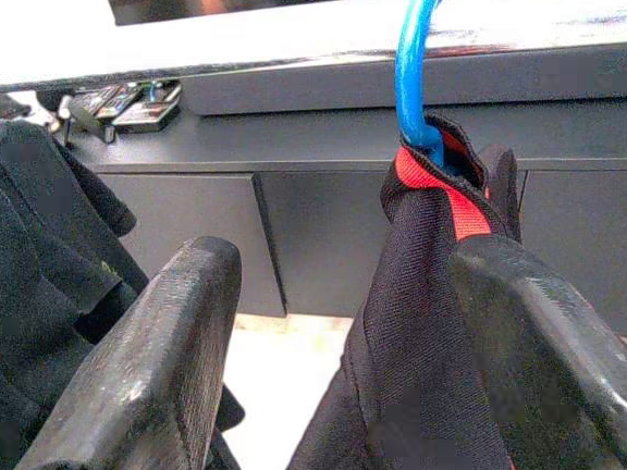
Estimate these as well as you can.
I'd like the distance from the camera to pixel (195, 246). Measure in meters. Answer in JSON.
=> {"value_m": 0.091}
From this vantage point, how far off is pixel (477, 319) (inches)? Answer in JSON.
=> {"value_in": 3.5}
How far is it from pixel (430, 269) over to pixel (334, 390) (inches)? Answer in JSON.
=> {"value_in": 1.8}
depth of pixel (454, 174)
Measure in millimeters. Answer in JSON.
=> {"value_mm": 115}
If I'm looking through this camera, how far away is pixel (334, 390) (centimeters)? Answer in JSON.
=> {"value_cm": 13.3}
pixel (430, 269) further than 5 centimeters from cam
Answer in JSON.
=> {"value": true}
